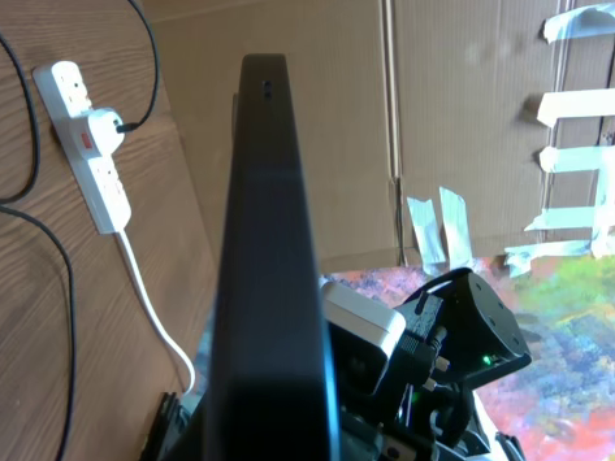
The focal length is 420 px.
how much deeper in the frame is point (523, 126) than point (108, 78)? That's about 275 millimetres.
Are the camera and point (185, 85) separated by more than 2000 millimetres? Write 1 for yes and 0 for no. 0
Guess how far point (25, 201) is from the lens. I'd say 391 millimetres.
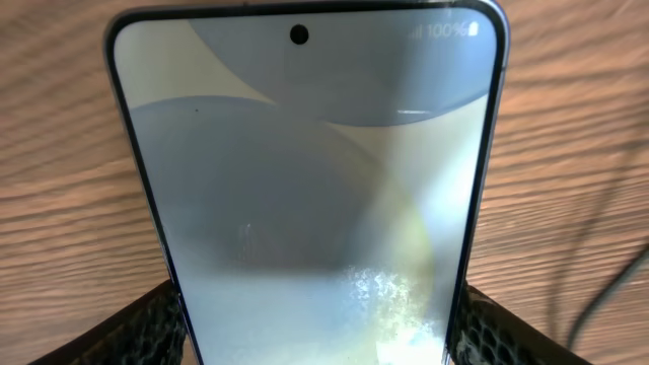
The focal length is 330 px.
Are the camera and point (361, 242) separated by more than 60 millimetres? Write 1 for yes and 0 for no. 1
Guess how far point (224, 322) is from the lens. I'd say 91 millimetres.
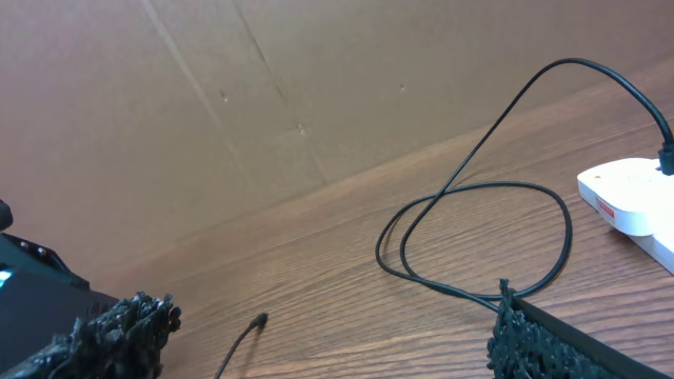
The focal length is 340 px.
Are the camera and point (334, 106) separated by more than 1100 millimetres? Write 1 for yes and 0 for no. 0
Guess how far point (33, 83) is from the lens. I'd say 636 millimetres.
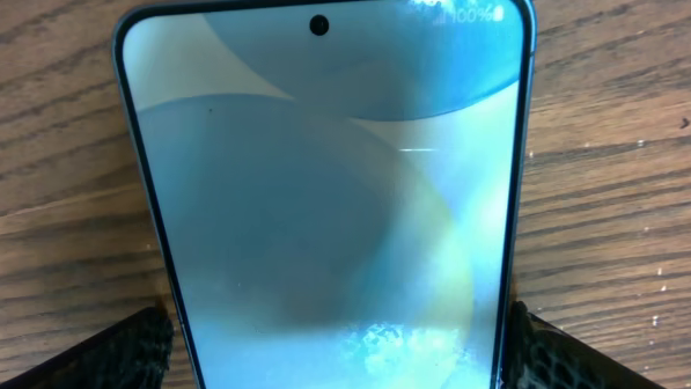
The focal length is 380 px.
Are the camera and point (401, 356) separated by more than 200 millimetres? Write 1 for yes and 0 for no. 0
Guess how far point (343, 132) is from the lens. I'd say 73 millimetres.
